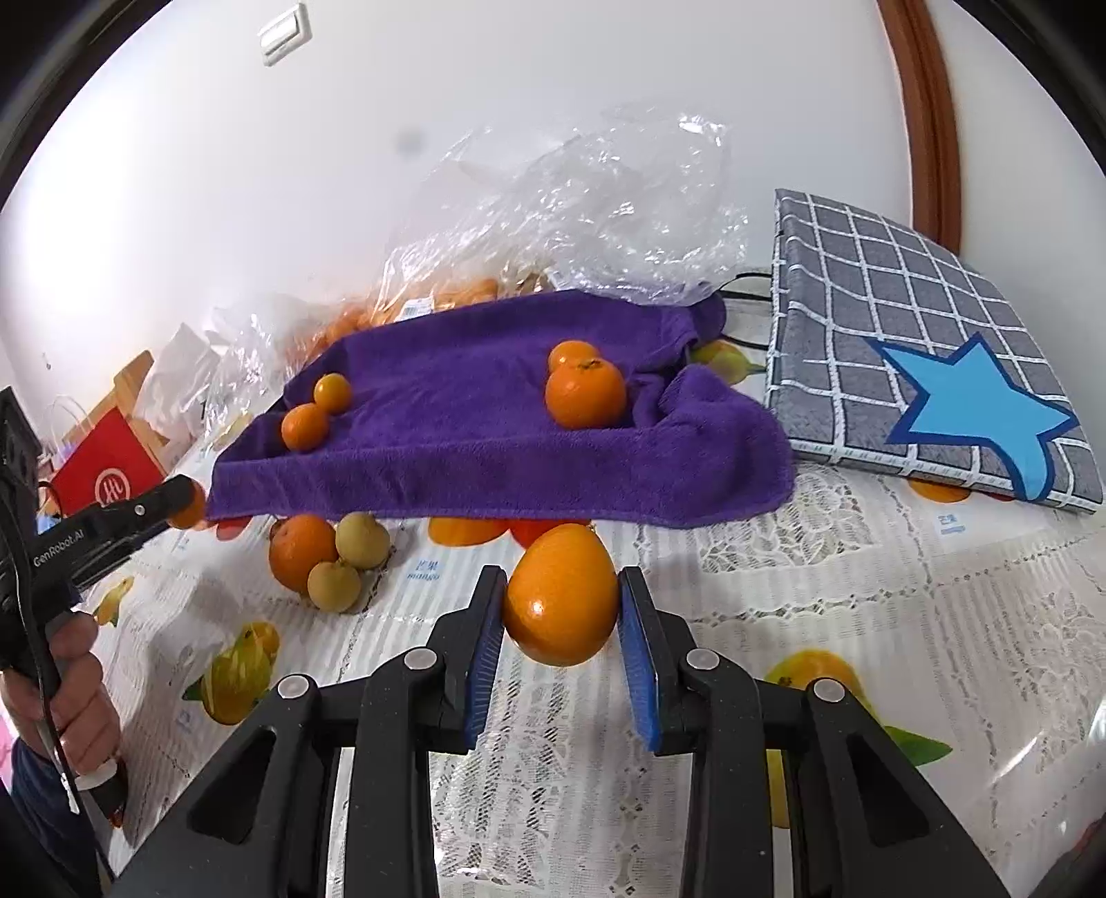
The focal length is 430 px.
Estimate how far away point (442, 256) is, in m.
0.432
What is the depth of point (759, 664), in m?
0.123
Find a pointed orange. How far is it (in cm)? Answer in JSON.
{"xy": [562, 595], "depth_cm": 10.1}
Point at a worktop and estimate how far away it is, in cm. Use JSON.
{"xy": [865, 608], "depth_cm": 12.4}
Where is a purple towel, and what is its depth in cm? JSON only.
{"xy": [484, 443], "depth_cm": 18.7}
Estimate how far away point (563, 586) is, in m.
0.103
